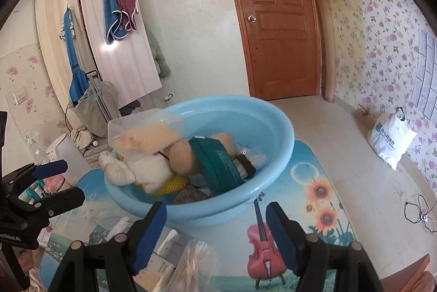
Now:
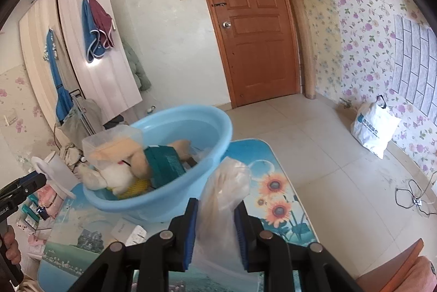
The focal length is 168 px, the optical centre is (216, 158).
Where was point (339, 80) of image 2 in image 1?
[360, 87]
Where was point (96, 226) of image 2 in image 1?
[113, 223]
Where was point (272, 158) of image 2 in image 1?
[315, 162]
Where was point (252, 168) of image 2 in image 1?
[296, 170]
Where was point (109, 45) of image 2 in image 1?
[131, 27]
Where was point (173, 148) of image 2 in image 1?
[220, 142]
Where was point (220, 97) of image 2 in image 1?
[240, 91]
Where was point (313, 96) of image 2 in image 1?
[331, 99]
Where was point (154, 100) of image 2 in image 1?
[172, 88]
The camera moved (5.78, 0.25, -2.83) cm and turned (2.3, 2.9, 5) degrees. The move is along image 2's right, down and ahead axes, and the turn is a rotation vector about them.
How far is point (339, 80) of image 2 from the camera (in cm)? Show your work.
In image 1: (360, 87)
Lens distortion: too large to triangulate
Depth ≈ 112.6 cm
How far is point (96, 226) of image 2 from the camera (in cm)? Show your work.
In image 1: (113, 223)
Lens distortion: too large to triangulate
Depth ≈ 24.8 cm
